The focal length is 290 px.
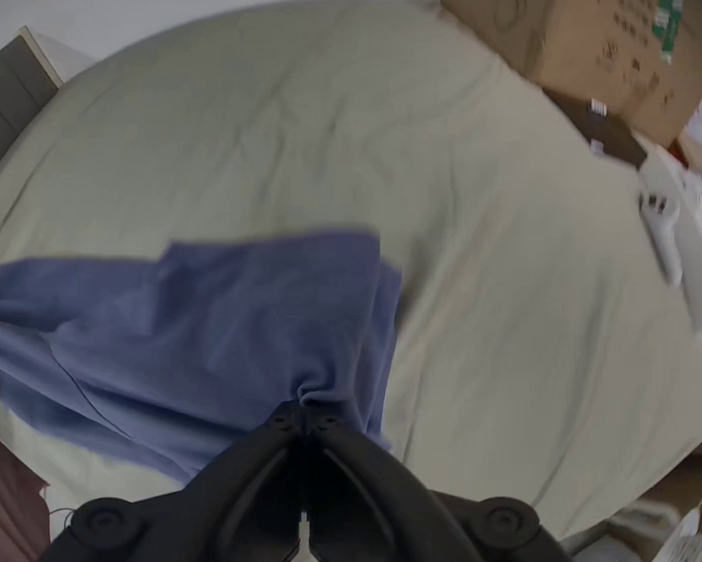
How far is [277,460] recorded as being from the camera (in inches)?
2.67

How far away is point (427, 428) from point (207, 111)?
0.407 meters

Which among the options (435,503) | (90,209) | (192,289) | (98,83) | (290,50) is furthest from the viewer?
(98,83)

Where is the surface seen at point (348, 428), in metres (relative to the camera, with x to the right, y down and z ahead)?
(0.001, 0.047, 0.083)

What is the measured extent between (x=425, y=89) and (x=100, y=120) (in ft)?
1.780

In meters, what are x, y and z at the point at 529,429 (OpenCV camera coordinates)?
(0.128, 0.099, 0.159)

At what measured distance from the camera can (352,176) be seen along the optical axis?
24.1cm

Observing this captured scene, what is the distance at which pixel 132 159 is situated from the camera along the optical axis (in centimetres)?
26.3

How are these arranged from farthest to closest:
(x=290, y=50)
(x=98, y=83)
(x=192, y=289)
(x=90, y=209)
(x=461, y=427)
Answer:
(x=98, y=83), (x=290, y=50), (x=90, y=209), (x=192, y=289), (x=461, y=427)

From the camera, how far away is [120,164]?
260 mm

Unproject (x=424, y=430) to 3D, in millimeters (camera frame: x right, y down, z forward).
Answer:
(48, 91, 160)

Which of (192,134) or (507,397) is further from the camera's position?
(192,134)

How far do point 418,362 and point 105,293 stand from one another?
0.261 meters

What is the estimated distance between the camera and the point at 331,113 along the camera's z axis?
282mm

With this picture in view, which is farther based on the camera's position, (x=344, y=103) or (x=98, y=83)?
(x=98, y=83)

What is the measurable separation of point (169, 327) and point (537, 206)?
0.336m

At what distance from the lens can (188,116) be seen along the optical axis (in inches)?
11.53

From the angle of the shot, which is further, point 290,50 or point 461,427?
point 290,50

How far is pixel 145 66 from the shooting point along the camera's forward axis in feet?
1.355

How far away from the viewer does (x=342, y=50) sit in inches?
14.39

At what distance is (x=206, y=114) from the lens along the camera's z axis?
0.957ft

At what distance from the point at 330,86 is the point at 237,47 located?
27.9 cm

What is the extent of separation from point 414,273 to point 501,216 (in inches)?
4.06
